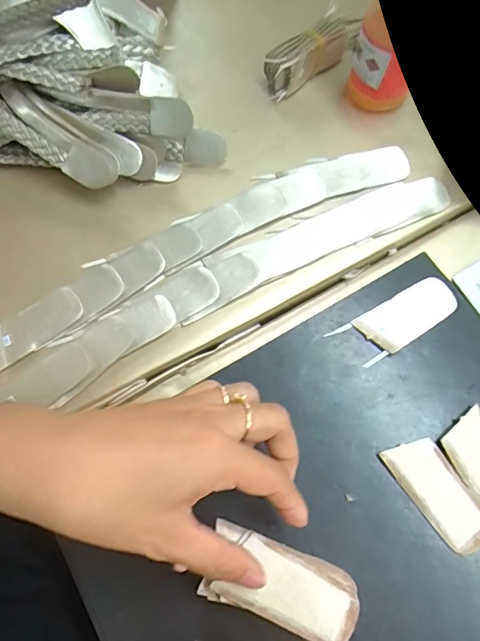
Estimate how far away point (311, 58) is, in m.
0.38
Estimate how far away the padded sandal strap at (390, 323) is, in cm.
31.2
